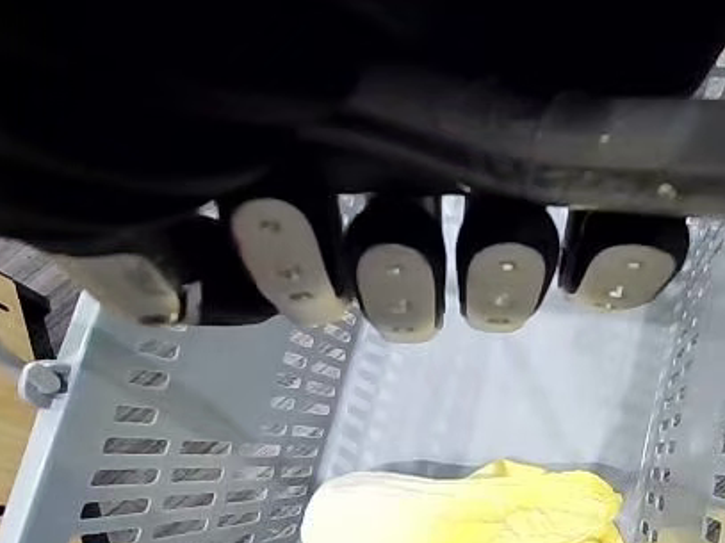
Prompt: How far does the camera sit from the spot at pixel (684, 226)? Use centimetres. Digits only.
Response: 7.4

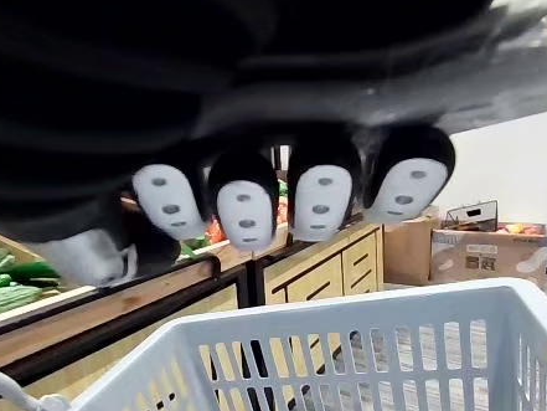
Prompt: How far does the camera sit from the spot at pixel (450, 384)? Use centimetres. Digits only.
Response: 25.8

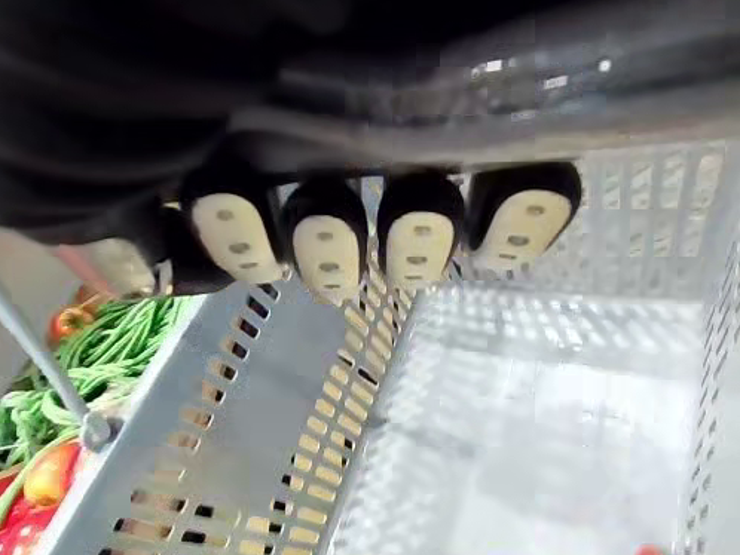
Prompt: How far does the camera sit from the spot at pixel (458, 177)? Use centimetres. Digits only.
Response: 10.8

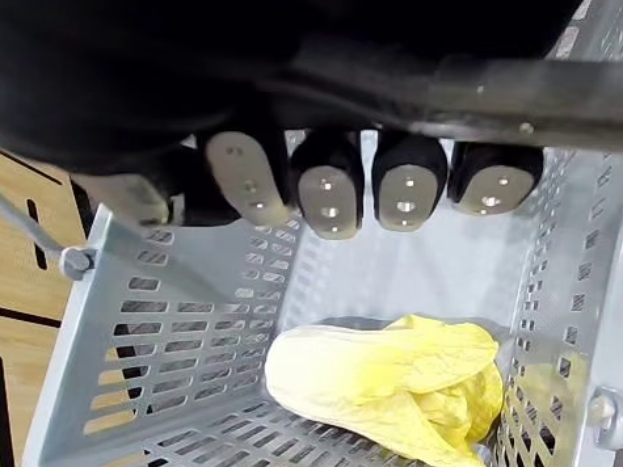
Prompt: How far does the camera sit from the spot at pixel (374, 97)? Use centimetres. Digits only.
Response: 6.1

